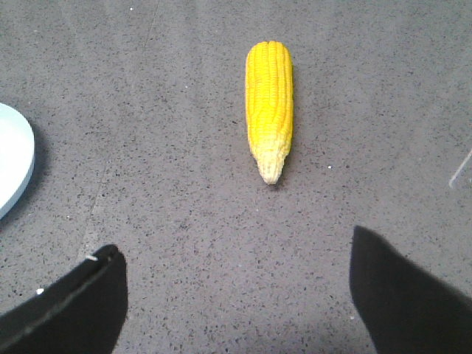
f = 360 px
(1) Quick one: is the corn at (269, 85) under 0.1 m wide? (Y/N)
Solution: Y
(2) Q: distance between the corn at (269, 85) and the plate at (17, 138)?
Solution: 0.260 m
